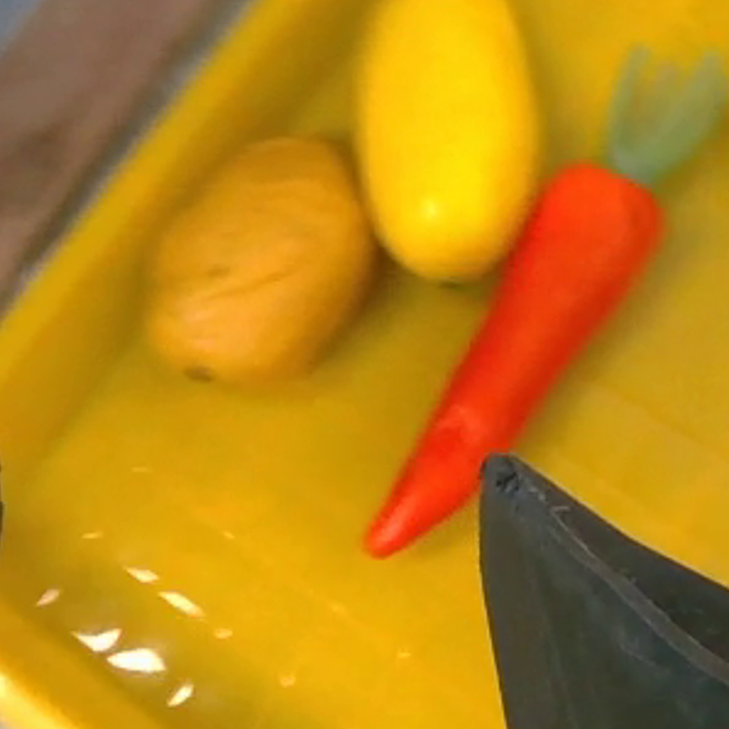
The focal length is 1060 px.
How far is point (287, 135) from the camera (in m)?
0.374
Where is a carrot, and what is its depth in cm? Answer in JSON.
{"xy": [595, 221], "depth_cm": 32.6}
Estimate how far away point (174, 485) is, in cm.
35.4
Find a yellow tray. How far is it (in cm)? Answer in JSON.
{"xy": [236, 669], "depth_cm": 33.5}
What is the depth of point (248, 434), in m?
0.357
